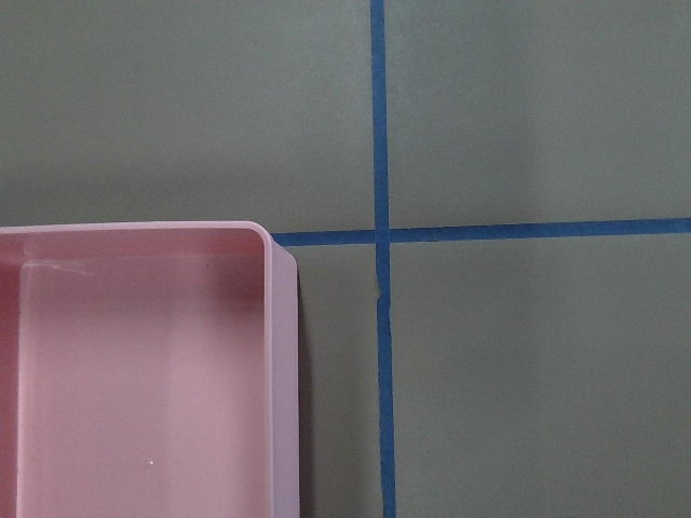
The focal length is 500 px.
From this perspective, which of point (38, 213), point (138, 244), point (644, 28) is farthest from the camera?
point (38, 213)

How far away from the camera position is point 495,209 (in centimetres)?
36.0

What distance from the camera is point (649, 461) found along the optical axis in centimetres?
33.9

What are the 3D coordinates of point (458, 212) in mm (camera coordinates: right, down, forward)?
(81, -33, 363)

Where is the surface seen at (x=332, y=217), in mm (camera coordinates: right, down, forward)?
(-11, -30, 372)

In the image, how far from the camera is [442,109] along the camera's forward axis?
0.37 metres

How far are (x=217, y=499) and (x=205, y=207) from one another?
21.7 cm

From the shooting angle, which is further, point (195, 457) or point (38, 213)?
point (38, 213)

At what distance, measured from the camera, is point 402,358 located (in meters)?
0.36

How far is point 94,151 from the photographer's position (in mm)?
397

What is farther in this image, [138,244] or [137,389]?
[137,389]

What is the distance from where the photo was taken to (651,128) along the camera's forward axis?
351mm

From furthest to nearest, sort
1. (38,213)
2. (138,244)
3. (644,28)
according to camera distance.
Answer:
(38,213), (644,28), (138,244)

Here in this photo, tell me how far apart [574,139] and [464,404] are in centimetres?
20.4

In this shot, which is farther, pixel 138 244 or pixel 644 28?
pixel 644 28

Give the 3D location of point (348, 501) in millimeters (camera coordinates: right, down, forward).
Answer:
(1, 175, 359)

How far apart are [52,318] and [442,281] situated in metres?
0.30

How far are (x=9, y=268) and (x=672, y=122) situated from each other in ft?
1.65

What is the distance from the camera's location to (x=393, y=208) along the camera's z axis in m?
0.37

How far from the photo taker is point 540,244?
13.97 inches

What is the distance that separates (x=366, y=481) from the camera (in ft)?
1.18

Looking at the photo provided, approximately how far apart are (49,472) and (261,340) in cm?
19.4

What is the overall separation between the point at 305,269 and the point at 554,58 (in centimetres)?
23.8
